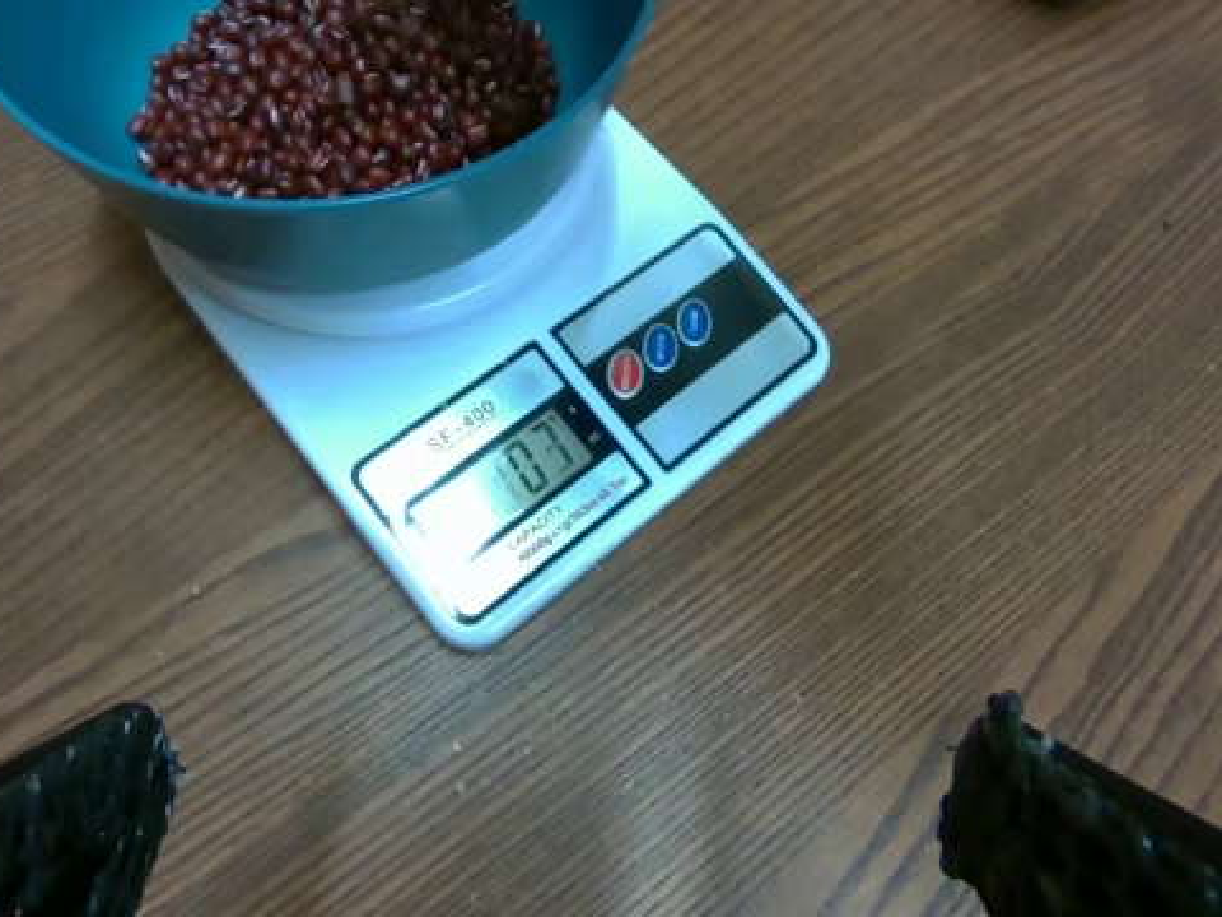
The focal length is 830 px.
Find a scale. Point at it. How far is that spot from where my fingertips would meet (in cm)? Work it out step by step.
Where the fingertips would meet: pixel (569, 754), depth ≈ 9.5 cm
Scale: pixel (512, 396), depth ≈ 24.3 cm
Ahead = object depth - fingertip depth = 24.3 - 9.5 = 14.8 cm
Right of the fingertips ≈ -1.8 cm
Down from the fingertips ≈ -5.3 cm
Straight-line distance = √(ahead² + right² + down²) = √(14.8² + (-1.8)² + (-5.3)²) = 15.8 cm
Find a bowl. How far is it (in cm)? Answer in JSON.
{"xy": [54, 52], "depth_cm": 20.8}
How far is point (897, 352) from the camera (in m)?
0.281
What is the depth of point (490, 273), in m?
0.235
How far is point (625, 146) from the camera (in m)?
0.275
